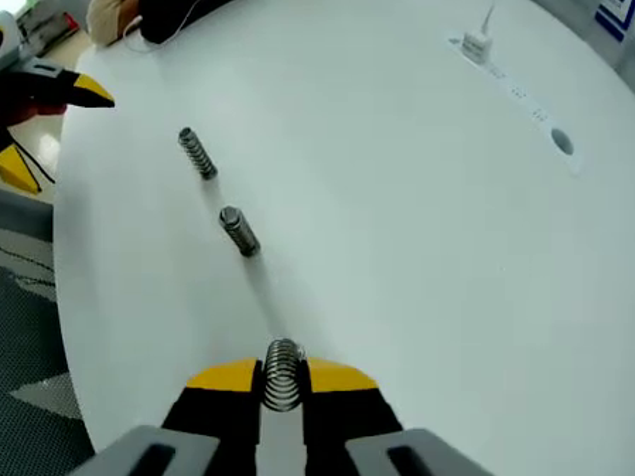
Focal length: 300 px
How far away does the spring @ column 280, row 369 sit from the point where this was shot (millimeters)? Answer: 110 mm
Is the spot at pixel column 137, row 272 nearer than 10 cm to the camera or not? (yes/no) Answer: No
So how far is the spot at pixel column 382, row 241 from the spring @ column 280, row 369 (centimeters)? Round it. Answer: 14 cm
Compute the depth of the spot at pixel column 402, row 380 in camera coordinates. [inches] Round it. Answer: 7 in
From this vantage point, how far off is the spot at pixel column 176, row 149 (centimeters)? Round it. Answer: 27 cm
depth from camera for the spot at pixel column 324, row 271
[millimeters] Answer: 219 mm
